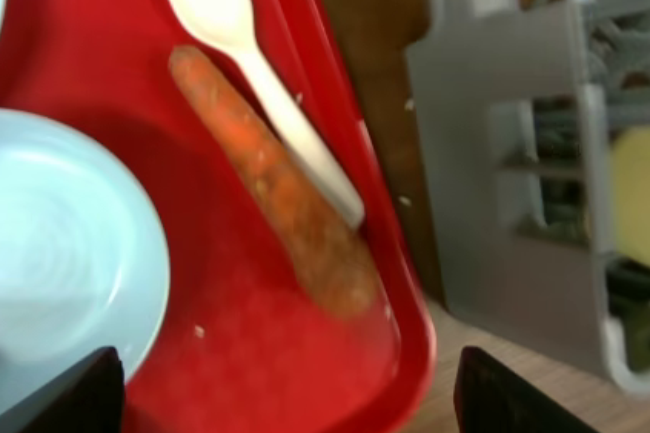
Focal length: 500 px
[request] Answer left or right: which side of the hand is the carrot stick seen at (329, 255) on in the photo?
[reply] Right.
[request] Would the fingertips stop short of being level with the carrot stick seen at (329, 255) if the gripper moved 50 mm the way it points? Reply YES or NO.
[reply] YES.
